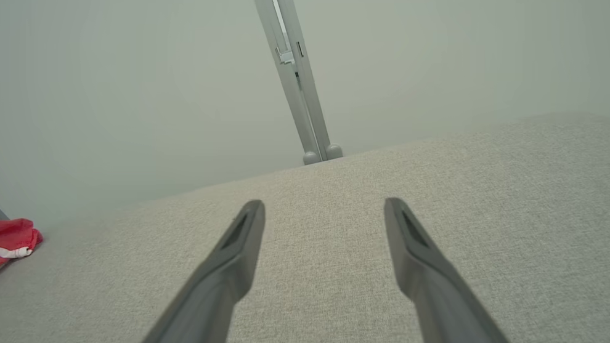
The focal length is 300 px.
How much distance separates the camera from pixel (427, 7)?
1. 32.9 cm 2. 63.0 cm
2
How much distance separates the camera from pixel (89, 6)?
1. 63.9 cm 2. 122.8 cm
1
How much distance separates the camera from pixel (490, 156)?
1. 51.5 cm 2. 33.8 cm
2
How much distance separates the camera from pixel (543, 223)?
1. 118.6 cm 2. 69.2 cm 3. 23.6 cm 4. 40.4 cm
3
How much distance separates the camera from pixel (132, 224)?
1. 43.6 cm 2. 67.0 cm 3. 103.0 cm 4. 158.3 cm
1
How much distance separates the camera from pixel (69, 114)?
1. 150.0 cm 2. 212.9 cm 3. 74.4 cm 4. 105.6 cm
3
